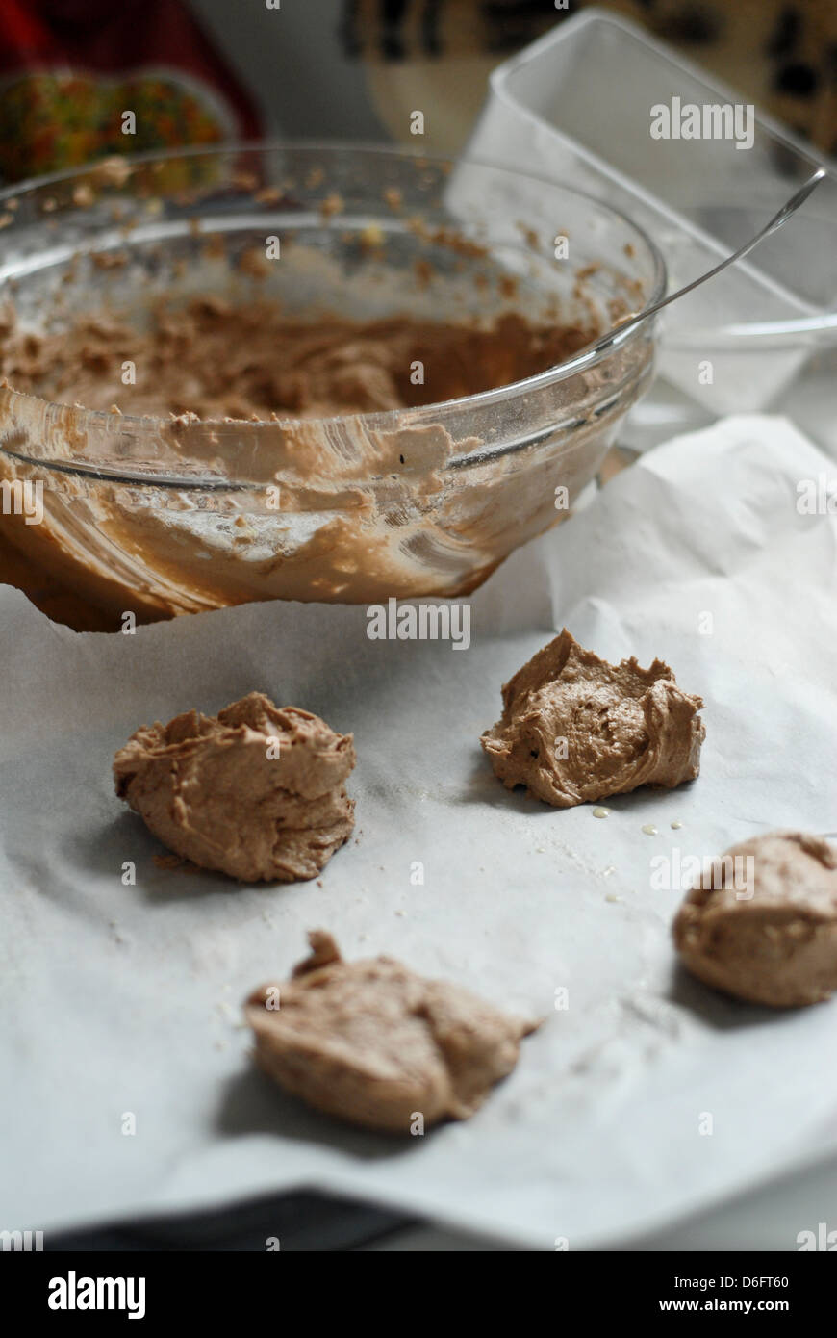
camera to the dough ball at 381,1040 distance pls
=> Roughly 37.1 cm
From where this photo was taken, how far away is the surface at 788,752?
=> Roughly 46.0 cm
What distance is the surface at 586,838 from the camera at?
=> Roughly 43.8 cm
